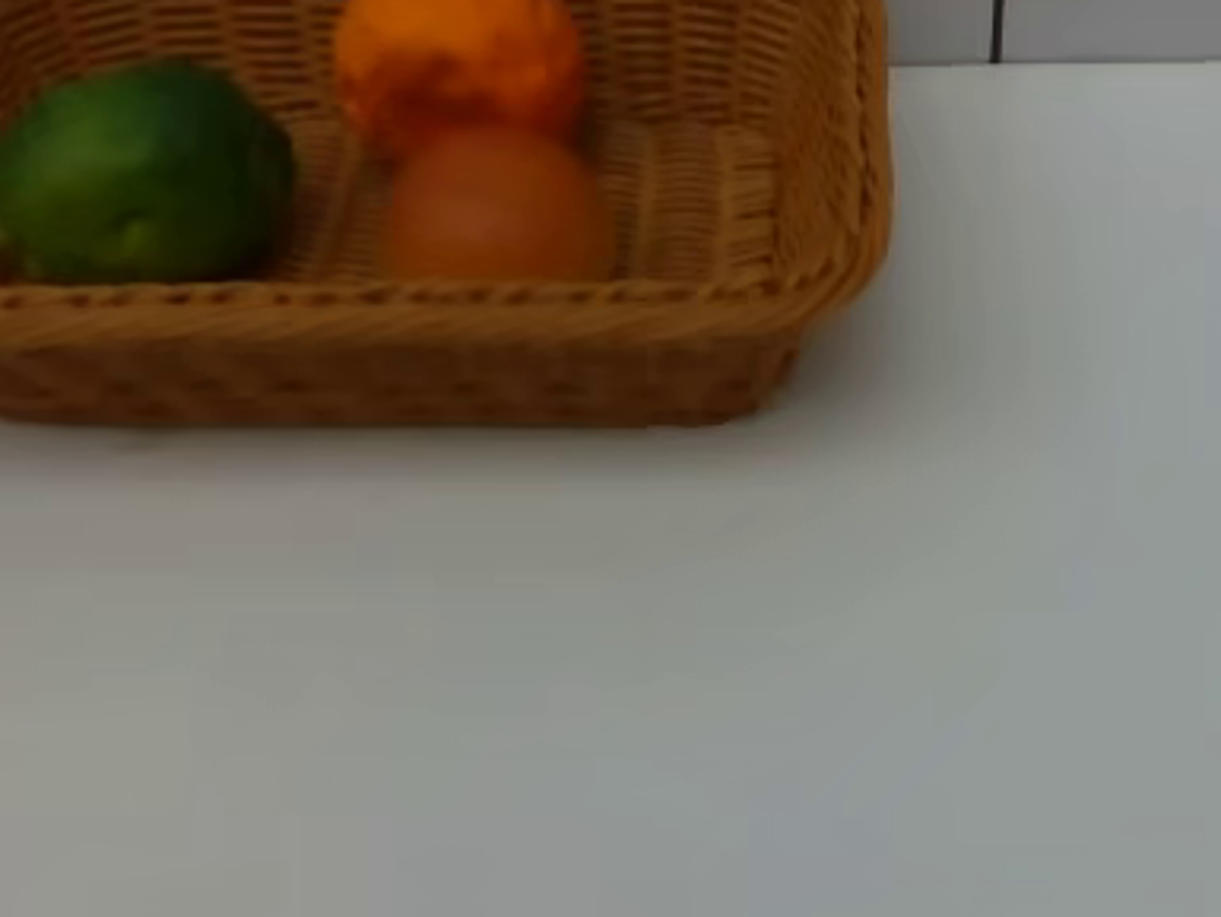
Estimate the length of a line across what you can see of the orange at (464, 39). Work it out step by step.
True span ≈ 7.3 cm
Edges: (333, 55), (576, 27)
Span in the image = √((576 − 333)² + (55 − 27)²) = 245 px
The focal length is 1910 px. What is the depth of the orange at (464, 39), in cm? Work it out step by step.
Depth = focal length × true span / span in the image = 1910 × 7.3 / 245 = 56.9 cm
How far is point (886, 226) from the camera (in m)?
0.51
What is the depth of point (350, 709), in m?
0.48
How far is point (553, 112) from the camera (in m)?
0.58
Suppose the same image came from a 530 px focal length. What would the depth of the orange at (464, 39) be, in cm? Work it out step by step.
Depth = focal length × true span / span in the image = 530 × 7.3 / 245 = 15.8 cm
